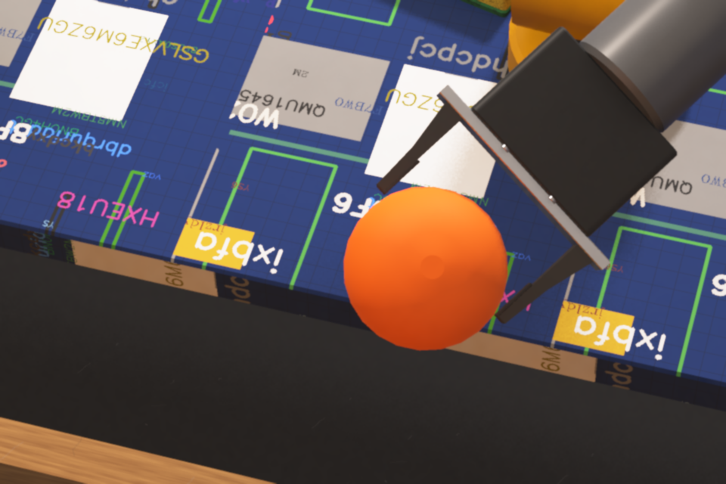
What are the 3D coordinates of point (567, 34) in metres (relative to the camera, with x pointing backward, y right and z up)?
(-1.178, 0.100, 0.102)

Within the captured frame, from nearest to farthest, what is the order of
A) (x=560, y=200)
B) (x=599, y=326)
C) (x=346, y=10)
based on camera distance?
(x=560, y=200), (x=599, y=326), (x=346, y=10)

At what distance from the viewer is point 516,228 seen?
1.505 metres

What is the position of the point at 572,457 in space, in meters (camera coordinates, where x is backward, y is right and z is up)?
(-2.235, 0.194, -0.200)

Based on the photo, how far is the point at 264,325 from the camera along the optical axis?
7.646 ft

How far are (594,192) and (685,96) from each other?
0.211 ft

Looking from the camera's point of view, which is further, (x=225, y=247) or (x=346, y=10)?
(x=346, y=10)

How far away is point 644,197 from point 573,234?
0.350m

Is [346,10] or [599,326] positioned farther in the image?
[346,10]

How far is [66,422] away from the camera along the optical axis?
226.8cm

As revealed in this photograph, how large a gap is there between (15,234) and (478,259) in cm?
46.5

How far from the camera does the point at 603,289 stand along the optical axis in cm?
147.6

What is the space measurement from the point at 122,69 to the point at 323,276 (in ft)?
0.711

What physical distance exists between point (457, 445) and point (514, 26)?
76.0cm

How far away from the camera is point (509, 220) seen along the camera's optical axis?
1.509m

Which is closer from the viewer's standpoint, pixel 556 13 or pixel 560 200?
pixel 560 200

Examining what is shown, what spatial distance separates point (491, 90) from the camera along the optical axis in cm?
117.7

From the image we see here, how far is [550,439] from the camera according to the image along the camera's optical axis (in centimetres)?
224.7

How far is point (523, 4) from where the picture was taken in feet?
4.893

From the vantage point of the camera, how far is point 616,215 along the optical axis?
4.955ft

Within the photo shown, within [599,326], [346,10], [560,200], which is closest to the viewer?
[560,200]

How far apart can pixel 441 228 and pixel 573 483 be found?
110.9 centimetres

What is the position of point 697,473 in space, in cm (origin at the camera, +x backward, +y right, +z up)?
(-222.2, 30.9, -21.3)
